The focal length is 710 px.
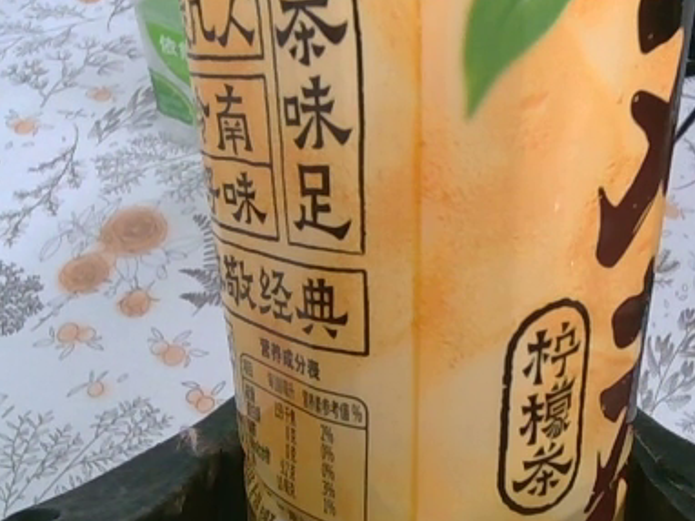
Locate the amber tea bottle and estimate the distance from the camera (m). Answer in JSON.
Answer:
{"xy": [437, 221], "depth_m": 0.065}

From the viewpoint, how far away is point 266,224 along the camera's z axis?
0.242 feet

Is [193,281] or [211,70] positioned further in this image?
[193,281]

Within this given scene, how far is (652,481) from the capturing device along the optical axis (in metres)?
0.083

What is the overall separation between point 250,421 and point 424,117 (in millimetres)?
45

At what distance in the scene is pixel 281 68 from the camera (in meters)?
0.067

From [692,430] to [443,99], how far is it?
384mm

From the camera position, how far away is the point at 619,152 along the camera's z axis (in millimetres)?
67

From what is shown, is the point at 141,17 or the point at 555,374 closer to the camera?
the point at 555,374

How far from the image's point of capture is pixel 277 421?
0.082 m

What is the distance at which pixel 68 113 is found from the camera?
21.06 inches

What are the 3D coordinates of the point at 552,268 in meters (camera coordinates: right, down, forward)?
(0.020, 0.001, 0.068)

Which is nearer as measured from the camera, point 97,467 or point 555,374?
point 555,374

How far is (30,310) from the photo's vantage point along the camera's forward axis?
1.395 feet

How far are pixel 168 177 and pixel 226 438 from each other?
416 mm

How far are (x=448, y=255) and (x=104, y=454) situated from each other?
1.129 feet

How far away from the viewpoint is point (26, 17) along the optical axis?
609 mm

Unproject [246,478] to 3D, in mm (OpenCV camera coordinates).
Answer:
(-14, 30, 98)
